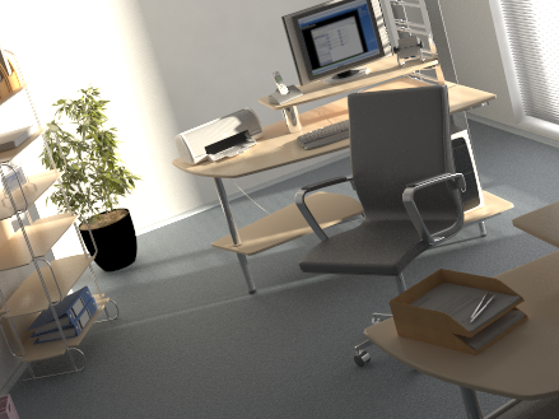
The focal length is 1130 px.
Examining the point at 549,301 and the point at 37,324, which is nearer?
the point at 549,301

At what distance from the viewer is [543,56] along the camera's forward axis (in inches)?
265

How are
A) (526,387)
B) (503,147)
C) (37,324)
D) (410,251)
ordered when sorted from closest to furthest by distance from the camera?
(526,387) → (410,251) → (37,324) → (503,147)

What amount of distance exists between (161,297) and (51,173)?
94 cm

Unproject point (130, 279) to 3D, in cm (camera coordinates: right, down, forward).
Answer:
(-89, 42, 668)

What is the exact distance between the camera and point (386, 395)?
15.0ft

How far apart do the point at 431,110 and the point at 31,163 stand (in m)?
3.32

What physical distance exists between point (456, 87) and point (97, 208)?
2256mm

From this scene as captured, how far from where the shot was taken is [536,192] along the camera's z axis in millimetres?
6177

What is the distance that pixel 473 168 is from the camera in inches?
225

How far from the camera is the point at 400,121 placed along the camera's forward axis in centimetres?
479

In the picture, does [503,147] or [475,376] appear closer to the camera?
[475,376]

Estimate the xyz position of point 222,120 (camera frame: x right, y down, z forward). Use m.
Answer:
(-0.30, -0.47, 5.91)

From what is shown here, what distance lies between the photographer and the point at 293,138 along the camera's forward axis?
5781 mm

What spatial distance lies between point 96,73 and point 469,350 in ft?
14.9

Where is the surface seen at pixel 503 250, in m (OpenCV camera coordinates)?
(1.10, 0.20, 5.58)

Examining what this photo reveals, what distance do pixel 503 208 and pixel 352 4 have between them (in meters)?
1.30

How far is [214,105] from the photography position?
7440mm

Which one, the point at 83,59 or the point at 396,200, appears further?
the point at 83,59

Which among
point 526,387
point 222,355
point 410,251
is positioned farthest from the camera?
point 222,355

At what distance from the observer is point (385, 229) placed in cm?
484

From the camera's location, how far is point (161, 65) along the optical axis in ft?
23.9

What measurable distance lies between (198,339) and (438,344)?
2526 mm
